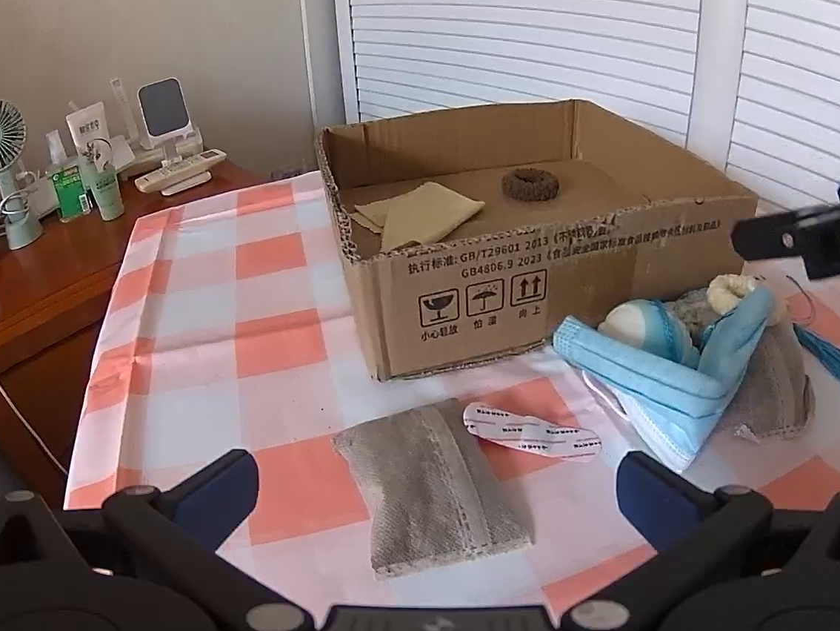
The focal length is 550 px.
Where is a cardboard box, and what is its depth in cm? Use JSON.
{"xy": [638, 219], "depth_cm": 27.7}
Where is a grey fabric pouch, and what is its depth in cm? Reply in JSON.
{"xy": [433, 497], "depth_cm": 22.2}
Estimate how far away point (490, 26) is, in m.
0.71
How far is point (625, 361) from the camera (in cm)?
23.2
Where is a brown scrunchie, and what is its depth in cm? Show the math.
Pixel: (524, 182)
Opposite edges: (502, 184), (558, 184)
Apparent span = 558 - 502 = 56 px
True span ≈ 4.6 cm
Depth = focal length × true span / apparent span = 550 × 4.6 / 56 = 45.2 cm
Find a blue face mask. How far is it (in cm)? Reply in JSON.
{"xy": [672, 403], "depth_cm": 21.7}
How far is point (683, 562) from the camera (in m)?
0.07
